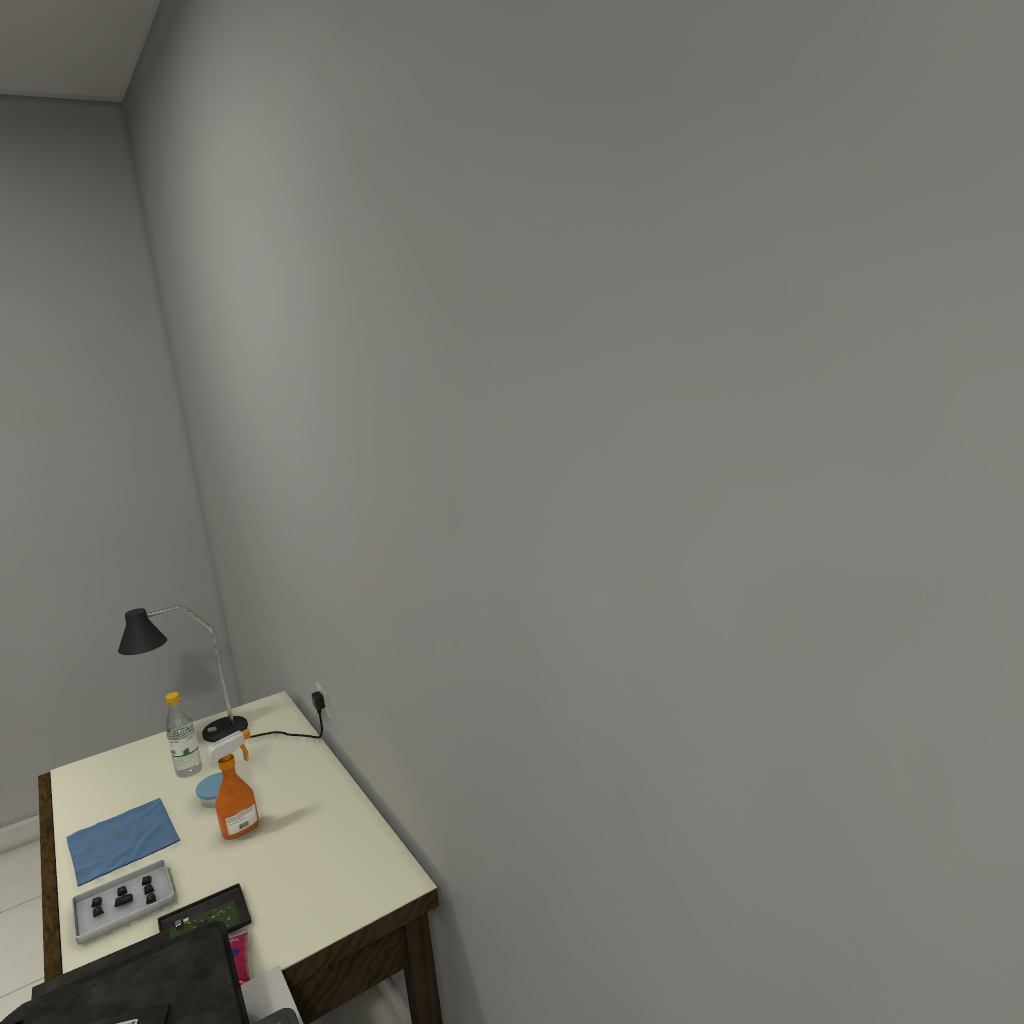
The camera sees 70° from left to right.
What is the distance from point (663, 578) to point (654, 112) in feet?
1.32

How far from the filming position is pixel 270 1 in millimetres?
1219

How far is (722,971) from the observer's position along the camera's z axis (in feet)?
2.48

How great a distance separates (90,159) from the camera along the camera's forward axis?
251.6cm

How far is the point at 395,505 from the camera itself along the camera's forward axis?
1229mm

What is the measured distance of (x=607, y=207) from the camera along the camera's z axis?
65.9cm

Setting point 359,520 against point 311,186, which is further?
point 359,520

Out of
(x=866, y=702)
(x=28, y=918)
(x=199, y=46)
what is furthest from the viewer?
(x=28, y=918)

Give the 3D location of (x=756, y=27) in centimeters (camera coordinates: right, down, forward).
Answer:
(16.8, -33.3, 50.2)

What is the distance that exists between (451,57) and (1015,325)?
0.67 metres

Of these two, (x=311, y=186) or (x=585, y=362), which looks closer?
(x=585, y=362)

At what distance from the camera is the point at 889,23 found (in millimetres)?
431

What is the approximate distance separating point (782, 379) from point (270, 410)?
1457 mm

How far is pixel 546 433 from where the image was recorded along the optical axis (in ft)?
2.67

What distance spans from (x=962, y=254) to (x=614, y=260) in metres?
0.30

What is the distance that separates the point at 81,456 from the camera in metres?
2.65

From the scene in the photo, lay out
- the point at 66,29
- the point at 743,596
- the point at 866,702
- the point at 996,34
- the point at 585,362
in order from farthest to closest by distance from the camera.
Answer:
the point at 66,29
the point at 585,362
the point at 743,596
the point at 866,702
the point at 996,34

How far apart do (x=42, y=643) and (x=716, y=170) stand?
294.5cm

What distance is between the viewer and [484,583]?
3.337 ft

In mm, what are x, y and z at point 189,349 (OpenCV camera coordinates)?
(-1085, -547, 2458)

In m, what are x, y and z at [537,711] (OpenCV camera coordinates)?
(0.034, 0.264, 0.968)

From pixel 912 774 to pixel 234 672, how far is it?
9.859 ft

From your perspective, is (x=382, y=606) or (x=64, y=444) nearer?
(x=382, y=606)
